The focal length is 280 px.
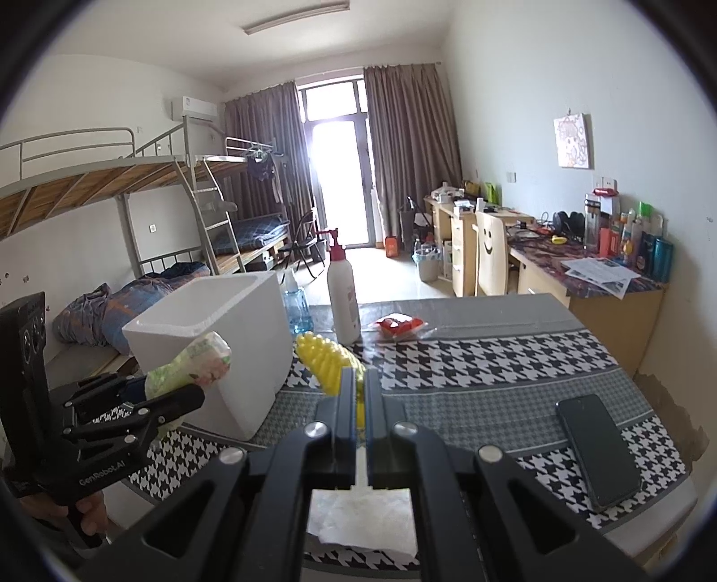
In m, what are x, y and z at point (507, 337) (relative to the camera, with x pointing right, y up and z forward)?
(0.258, -0.057, 0.428)

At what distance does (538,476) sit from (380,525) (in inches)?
7.18

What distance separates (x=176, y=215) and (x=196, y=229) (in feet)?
1.313

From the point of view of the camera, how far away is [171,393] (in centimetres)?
14.2

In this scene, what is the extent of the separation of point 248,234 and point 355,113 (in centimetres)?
226.9

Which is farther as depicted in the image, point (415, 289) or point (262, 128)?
point (262, 128)

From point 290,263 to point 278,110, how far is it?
230.2cm

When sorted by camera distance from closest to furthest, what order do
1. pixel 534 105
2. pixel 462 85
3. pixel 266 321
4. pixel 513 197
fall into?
1. pixel 266 321
2. pixel 534 105
3. pixel 513 197
4. pixel 462 85

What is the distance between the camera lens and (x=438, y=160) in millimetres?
3263

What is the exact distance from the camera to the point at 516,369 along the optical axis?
354mm

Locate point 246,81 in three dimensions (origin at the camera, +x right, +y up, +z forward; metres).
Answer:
(-1.716, 3.408, 2.877)

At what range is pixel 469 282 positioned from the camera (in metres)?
1.867

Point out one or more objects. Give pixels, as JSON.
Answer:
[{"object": "phone", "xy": [598, 452]}]

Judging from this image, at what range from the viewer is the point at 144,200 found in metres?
2.052

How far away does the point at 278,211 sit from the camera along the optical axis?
12.120 ft

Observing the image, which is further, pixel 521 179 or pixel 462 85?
pixel 462 85

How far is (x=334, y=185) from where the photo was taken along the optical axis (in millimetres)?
3694

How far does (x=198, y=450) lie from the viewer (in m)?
0.276
